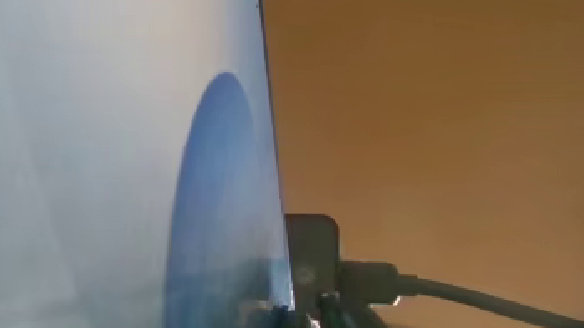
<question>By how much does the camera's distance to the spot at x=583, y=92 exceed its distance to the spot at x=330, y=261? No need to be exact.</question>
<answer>approx. 53 cm</answer>
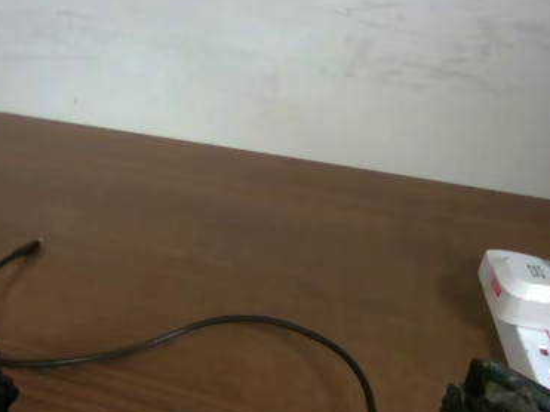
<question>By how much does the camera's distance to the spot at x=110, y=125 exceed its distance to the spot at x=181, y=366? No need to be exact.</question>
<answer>approx. 33 cm</answer>
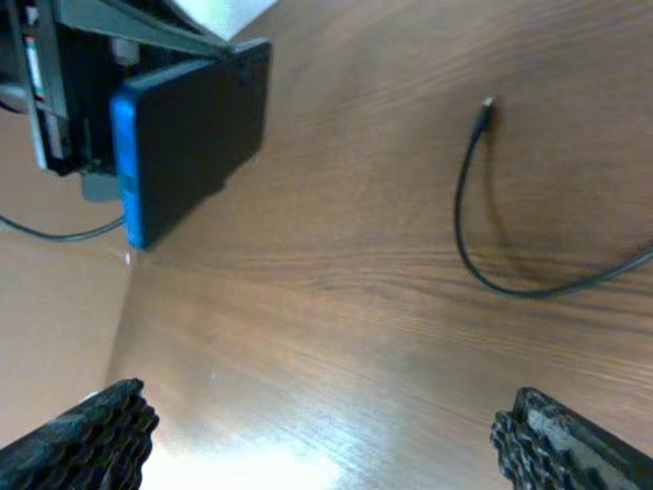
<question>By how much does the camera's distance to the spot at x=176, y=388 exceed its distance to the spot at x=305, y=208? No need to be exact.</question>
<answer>approx. 15 cm</answer>
